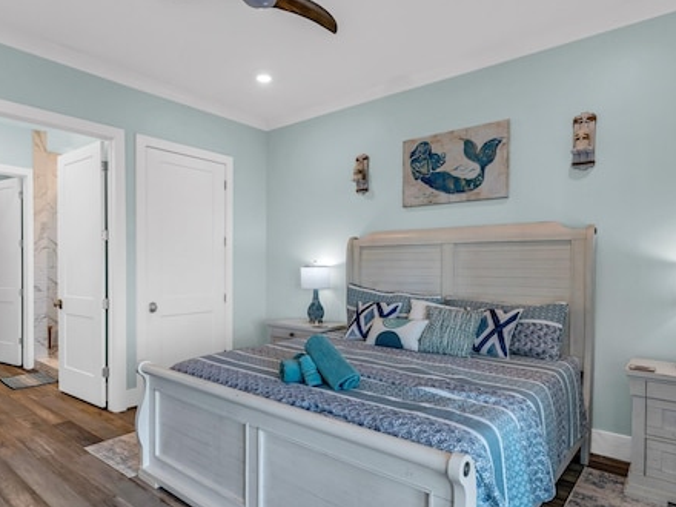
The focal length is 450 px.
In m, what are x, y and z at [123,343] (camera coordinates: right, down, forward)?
(-1.75, 0.74, 3.55)

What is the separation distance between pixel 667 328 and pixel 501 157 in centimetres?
150

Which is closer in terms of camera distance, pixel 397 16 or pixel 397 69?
pixel 397 16

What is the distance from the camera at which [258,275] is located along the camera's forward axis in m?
4.82

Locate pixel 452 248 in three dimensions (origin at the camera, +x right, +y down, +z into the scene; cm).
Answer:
(87, -3, 353)

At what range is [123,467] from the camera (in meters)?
2.54

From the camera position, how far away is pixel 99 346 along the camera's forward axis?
357 centimetres

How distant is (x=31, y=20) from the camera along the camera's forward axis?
2.84m

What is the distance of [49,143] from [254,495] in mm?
4928

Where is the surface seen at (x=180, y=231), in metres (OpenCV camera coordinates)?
(-1.44, -0.20, 4.04)

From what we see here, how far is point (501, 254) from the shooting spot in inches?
130

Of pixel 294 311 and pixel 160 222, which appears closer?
pixel 160 222

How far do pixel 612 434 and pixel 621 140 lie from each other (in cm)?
184

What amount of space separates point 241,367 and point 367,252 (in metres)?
1.95

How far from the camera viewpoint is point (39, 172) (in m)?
4.94

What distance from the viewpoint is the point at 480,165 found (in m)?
3.48

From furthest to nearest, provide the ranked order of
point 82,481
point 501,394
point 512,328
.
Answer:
point 512,328
point 82,481
point 501,394

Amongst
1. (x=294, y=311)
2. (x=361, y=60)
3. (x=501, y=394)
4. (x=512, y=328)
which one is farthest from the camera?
(x=294, y=311)

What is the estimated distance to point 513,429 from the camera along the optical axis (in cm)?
173

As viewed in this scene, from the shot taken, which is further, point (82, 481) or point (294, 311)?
point (294, 311)

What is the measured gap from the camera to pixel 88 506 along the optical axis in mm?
2120

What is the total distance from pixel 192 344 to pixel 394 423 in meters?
3.01

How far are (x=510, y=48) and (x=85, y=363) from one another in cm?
416
